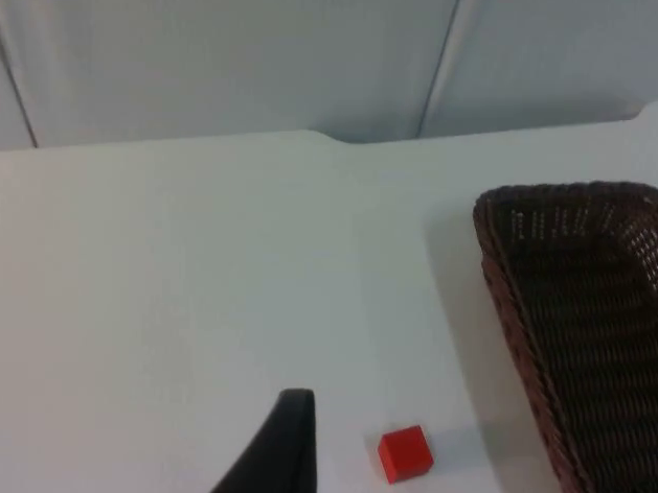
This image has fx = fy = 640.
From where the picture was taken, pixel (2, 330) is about 50.9cm away.
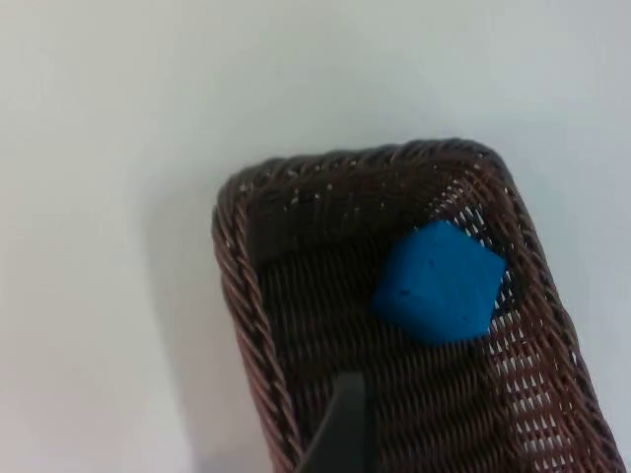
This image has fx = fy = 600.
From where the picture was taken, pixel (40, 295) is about 32.1cm away.
